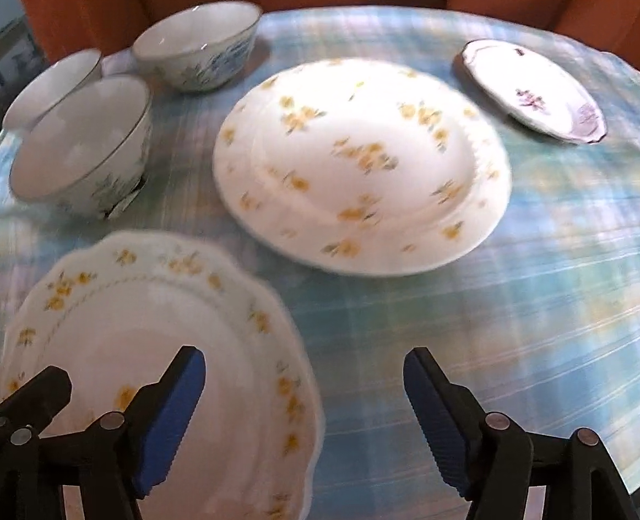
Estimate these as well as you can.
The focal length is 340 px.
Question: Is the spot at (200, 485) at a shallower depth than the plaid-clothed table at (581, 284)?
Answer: yes

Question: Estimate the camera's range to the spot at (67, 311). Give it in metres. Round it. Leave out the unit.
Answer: 0.17

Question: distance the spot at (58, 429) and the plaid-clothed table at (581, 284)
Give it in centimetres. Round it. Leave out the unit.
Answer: 38

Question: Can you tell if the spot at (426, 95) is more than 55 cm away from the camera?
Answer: no

